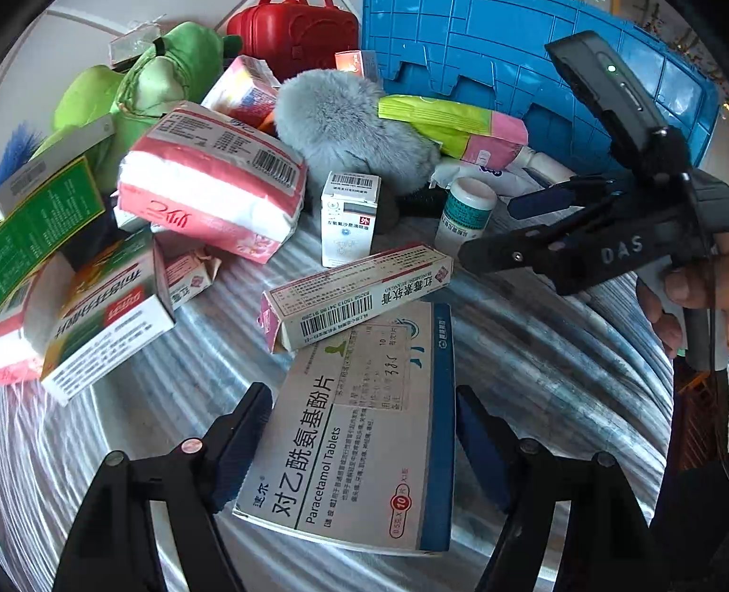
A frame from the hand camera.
Straight-line distance, the long pink-edged box seen at [359, 294] to the surface at [585, 365], in centimeters? -> 18.3 centimetres
Roughly how much farther back than the surface at [405, 384] is the long pink-edged box seen at [359, 294], in centimeters? -> 2.5 centimetres
Hey, which is nearer the camera, the tabletop seen at [548, 370] or the surface at [326, 394]? -> the surface at [326, 394]
